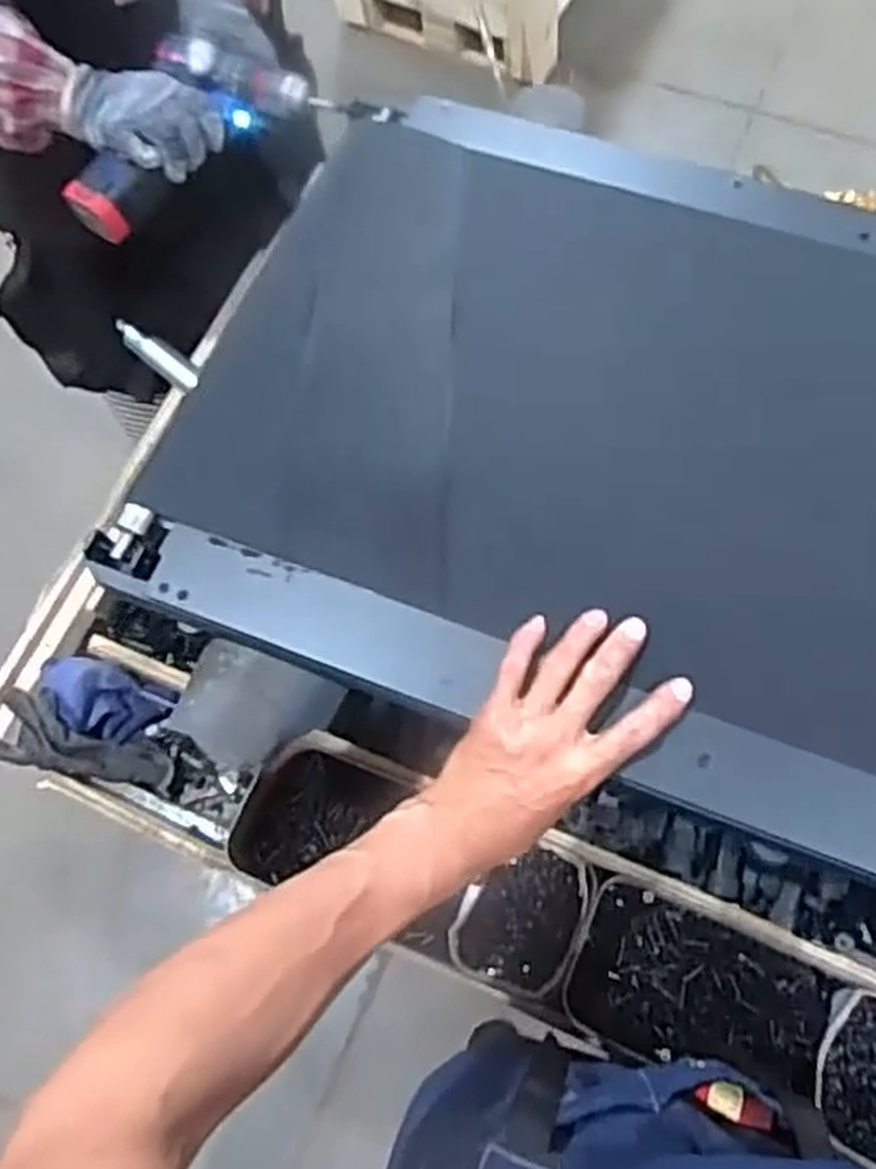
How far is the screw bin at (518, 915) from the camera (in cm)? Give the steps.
Edges: (550, 848), (491, 987)
Actual size ~ 13.0 cm
Size in pixels = sqrt((550 - 491)**2 + (987 - 848)**2) = 151 px
Focal length ~ 940 px
Depth = focal length * actual size / size in pixels = 940 * 13.0 / 151 = 80.9 cm
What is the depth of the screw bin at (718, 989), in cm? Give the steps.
Edges: (580, 951), (821, 1040)
Actual size ~ 21.9 cm
Size in pixels = sqrt((821 - 580)**2 + (1040 - 951)**2) = 257 px
Depth = focal length * actual size / size in pixels = 940 * 21.9 / 257 = 80.1 cm
